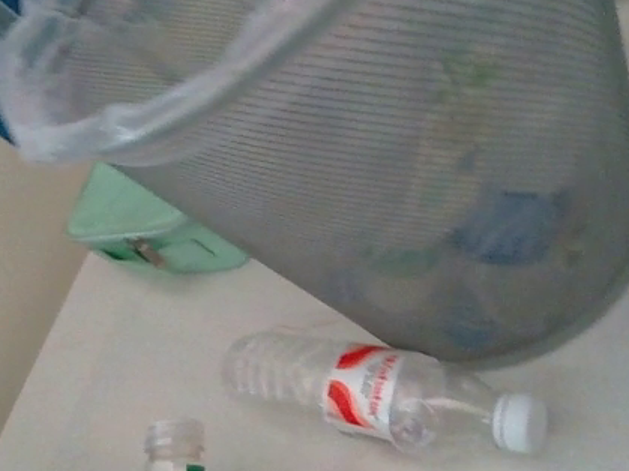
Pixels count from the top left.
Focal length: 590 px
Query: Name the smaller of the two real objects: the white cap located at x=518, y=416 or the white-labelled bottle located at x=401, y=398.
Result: the white cap
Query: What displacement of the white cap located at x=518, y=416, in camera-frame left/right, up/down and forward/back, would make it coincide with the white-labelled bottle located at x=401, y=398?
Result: left: 5.3 cm, up: 0.4 cm, forward: 3.6 cm
